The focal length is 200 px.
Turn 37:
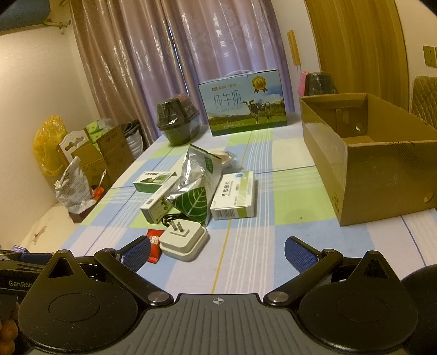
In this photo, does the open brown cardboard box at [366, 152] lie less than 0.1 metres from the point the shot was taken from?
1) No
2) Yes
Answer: 1
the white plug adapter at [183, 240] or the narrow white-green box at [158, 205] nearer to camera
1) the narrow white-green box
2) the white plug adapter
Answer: 2
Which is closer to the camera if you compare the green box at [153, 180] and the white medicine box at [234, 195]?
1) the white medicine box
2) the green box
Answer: 1
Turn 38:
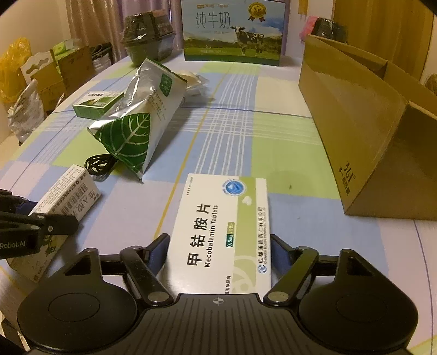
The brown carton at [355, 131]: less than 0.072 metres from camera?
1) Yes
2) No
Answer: 2
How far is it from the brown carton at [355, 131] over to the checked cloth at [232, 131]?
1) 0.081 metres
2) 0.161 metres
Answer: 2
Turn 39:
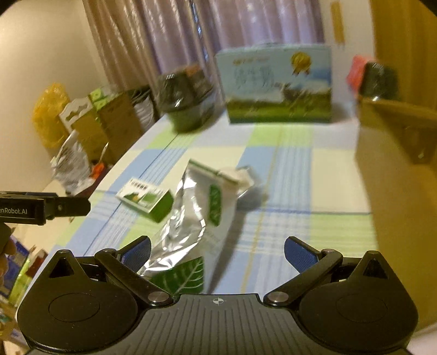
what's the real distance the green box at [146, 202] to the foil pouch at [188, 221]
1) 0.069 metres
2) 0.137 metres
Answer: 2
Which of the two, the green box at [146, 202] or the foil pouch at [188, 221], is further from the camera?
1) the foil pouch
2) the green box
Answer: 2
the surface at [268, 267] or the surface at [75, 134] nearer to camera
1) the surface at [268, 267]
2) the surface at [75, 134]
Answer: 1
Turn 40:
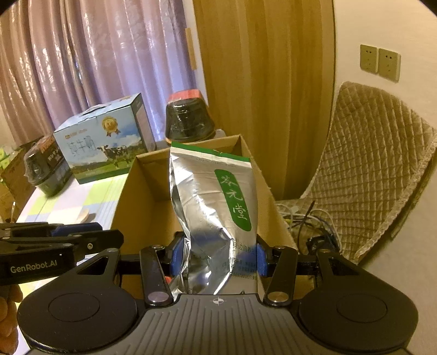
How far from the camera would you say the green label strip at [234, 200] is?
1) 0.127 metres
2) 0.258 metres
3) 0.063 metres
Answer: 1
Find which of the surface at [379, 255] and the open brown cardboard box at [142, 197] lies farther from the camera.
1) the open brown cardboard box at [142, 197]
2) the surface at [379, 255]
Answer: 2
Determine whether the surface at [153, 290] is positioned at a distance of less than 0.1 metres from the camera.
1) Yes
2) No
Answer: 1
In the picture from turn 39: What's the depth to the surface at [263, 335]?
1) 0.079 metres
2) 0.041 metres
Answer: 2
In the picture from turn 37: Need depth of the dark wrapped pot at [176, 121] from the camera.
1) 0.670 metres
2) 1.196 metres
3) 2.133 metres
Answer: 1
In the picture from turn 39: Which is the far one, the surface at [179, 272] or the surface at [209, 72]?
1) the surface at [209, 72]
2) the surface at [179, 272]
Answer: 1
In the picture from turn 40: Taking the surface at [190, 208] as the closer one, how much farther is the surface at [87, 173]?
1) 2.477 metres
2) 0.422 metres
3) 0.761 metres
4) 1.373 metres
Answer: 2
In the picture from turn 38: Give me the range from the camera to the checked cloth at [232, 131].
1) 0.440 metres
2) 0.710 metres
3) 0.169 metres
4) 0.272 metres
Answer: 4
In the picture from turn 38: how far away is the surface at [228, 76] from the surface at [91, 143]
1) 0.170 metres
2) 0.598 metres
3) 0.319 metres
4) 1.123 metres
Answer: 3
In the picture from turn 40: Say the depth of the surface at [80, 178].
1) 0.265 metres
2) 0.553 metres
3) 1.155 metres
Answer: 2
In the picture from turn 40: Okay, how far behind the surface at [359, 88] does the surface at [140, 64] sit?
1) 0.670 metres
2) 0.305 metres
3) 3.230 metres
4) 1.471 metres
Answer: 1
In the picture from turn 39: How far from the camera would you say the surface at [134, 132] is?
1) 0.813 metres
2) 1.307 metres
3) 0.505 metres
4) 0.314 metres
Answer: 2
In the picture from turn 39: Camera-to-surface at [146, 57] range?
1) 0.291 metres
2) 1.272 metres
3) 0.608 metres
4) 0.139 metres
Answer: 2
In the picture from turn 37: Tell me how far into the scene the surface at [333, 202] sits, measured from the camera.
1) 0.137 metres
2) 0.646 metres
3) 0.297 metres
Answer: 3
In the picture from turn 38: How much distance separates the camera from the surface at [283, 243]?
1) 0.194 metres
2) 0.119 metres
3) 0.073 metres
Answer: 2
